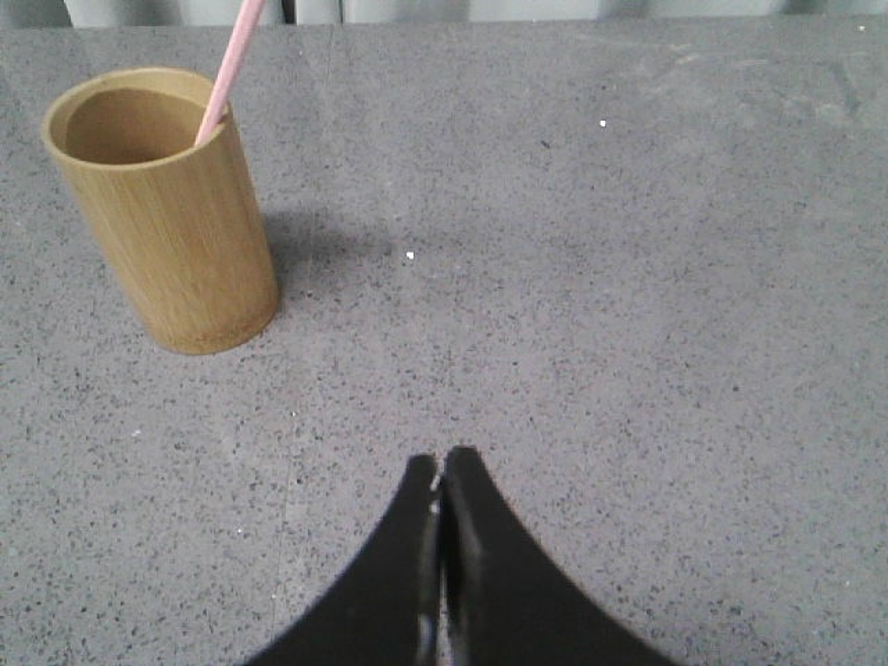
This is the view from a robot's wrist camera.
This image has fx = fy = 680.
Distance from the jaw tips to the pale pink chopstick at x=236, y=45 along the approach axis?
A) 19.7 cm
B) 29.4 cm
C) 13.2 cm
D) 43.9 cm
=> A)
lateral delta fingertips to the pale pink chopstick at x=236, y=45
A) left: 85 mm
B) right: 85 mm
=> A)
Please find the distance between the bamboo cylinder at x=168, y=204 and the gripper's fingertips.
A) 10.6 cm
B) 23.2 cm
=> B)
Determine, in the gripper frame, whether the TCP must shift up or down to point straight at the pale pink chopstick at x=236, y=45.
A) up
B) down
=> A)
